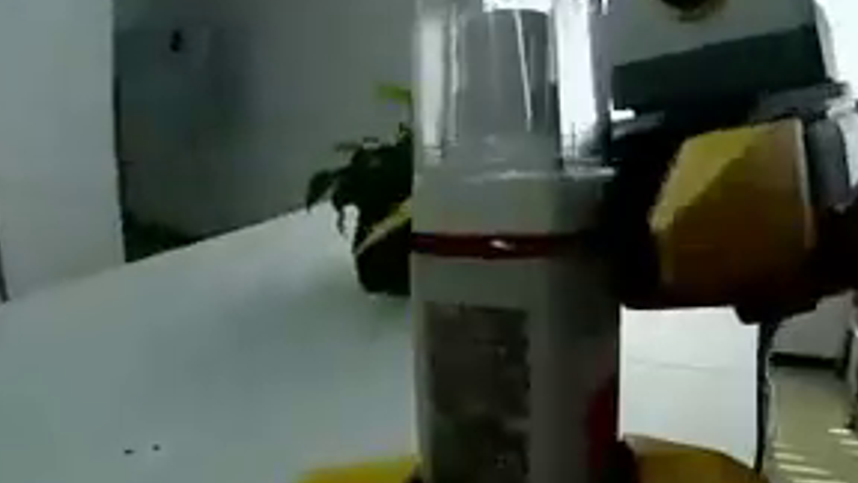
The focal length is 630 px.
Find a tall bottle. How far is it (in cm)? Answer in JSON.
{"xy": [513, 293], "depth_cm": 8.7}
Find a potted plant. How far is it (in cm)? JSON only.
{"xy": [373, 174], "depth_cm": 107.7}
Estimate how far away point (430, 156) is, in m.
0.093
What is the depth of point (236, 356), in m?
0.806
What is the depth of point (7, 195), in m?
2.176
